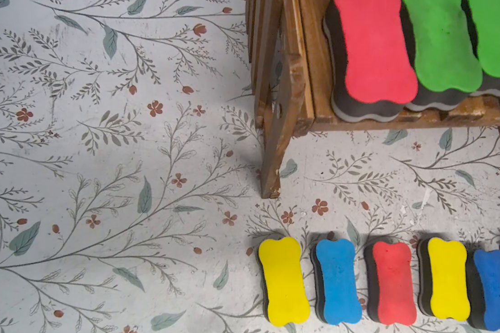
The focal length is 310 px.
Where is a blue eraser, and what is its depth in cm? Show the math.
Pixel: (338, 307)
Opposite edges: (316, 283), (355, 279)
Size in pixels = √((355 − 316)² + (283 − 279)²) = 39 px
Actual size ≈ 3.5 cm
Depth = focal length × actual size ÷ size in pixels = 310 × 3.5 ÷ 39 = 27.8 cm
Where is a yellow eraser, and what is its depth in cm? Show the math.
Pixel: (278, 253)
Opposite edges: (265, 284), (303, 278)
Size in pixels = √((303 − 265)² + (284 − 278)²) = 38 px
Actual size ≈ 3.4 cm
Depth = focal length × actual size ÷ size in pixels = 310 × 3.4 ÷ 38 = 27.7 cm
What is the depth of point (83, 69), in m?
0.323
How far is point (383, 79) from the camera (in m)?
0.150
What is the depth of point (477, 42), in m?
0.161
